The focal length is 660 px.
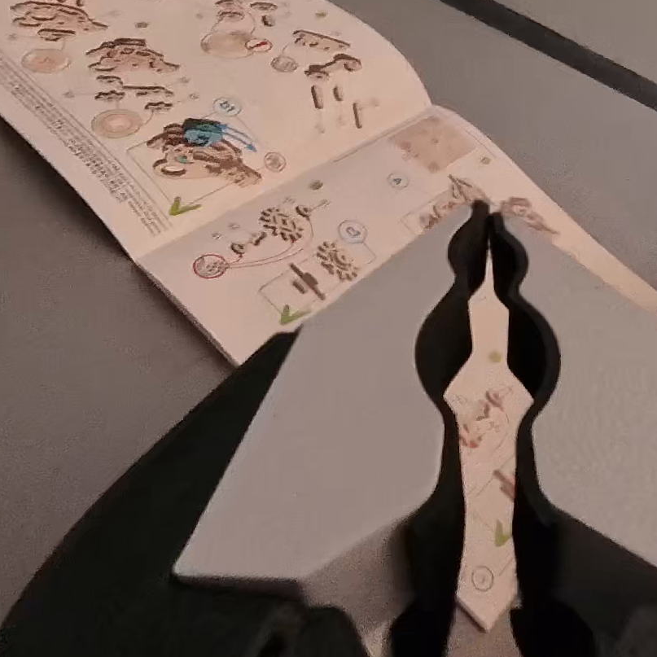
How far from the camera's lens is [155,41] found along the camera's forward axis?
10.91 inches

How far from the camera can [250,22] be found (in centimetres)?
28.7

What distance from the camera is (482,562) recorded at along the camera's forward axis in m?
0.187

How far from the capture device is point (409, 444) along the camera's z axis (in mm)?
80

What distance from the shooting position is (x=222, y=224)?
23.7 cm

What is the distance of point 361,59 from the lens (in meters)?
0.275

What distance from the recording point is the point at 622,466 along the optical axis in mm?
71

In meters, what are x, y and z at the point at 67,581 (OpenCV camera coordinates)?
(-0.023, 0.024, 0.075)

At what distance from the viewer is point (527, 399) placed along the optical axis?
21.3cm

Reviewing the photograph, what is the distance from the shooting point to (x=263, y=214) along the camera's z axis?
0.239 metres
